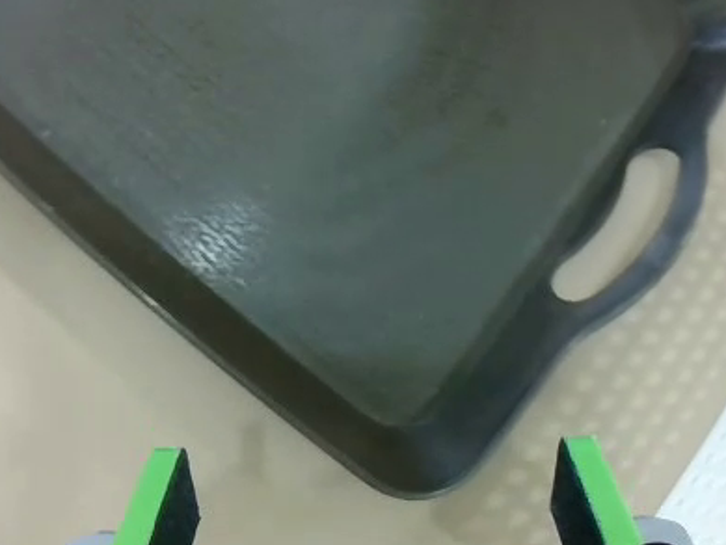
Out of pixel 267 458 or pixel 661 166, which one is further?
pixel 661 166

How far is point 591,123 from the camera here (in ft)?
0.922

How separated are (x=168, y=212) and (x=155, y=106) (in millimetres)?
44

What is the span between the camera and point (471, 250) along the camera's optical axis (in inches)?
10.50

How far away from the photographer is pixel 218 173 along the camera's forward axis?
10.02 inches

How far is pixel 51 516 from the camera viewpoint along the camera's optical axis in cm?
23.5

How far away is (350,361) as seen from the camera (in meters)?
0.255

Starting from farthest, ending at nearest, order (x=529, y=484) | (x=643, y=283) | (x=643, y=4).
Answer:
(x=643, y=4), (x=529, y=484), (x=643, y=283)

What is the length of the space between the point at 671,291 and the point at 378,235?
0.135m

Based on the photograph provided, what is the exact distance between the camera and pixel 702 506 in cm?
24.1

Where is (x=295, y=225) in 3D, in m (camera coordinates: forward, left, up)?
(0.257, 0.026, 0.018)

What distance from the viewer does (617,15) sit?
0.290m

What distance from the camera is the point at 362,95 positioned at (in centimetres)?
26.6

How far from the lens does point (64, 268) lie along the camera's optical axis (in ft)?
0.809

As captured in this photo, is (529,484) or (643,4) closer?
(529,484)

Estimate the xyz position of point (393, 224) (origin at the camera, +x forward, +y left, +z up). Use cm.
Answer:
(26.3, -1.2, 1.9)

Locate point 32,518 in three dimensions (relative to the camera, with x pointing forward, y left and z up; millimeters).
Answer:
(233, 130, -97)

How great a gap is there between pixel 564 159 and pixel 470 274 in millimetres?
67

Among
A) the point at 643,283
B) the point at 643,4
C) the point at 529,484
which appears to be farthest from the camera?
the point at 643,4

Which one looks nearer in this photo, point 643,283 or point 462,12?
point 643,283

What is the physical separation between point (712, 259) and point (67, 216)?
0.273 metres

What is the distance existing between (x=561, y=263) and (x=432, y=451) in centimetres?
9.3

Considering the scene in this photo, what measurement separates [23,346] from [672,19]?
0.330 meters
